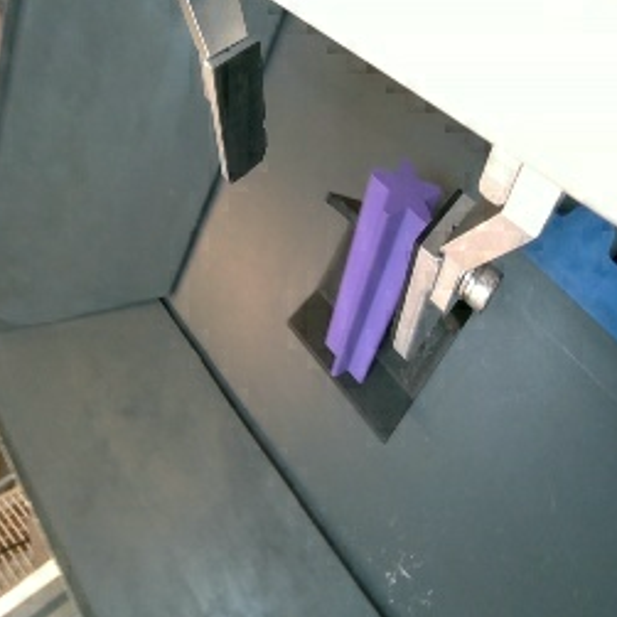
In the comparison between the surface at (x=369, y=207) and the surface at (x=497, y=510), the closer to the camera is the surface at (x=369, y=207).
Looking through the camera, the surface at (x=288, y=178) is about 38.7 centimetres away.
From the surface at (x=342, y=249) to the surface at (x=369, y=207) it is 11.7 centimetres.
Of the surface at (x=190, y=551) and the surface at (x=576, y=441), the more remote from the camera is the surface at (x=190, y=551).
